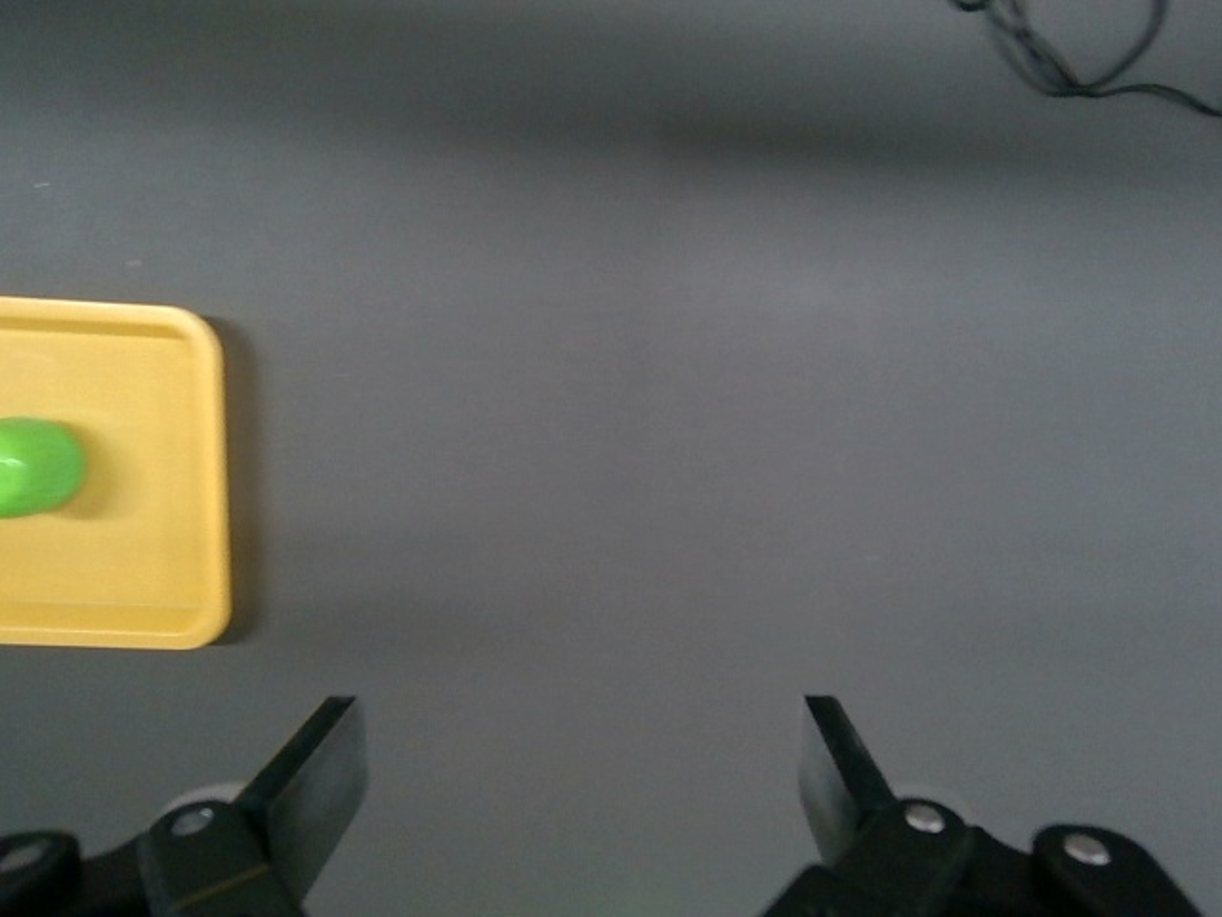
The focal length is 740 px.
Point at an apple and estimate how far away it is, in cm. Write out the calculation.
Pixel: (37, 470)
Opposite edges: (42, 421), (42, 511)
Apparent size = 511 - 421 = 90 px
Physical size ≈ 6.7 cm
Depth = focal length · physical size / apparent size = 740 · 6.7 / 90 = 55.1 cm
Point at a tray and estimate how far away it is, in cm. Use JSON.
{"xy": [153, 478], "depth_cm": 57.8}
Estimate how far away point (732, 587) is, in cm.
61.9
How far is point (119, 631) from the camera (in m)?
0.575
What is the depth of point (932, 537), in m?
0.622
